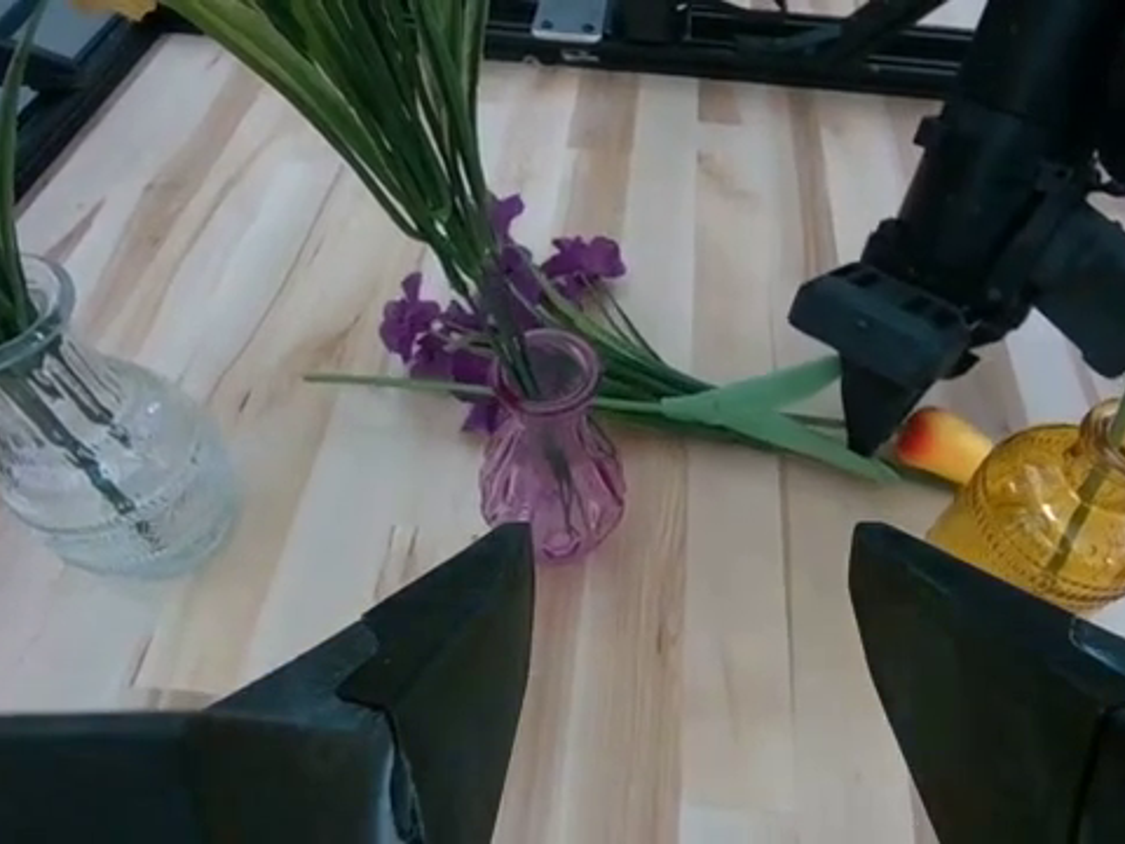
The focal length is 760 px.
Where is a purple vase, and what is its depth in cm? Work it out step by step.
Location: (551, 465)
Edge pixels: (486, 445), (612, 445)
Size in pixels = 612 − 486 = 126 px
Actual size ≈ 5.0 cm
Depth = focal length × actual size ÷ size in pixels = 760 × 5.0 ÷ 126 = 30.2 cm
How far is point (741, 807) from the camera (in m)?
0.281
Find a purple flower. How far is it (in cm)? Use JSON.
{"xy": [411, 315], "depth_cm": 38.8}
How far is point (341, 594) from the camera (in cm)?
32.0
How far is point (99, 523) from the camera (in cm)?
27.6
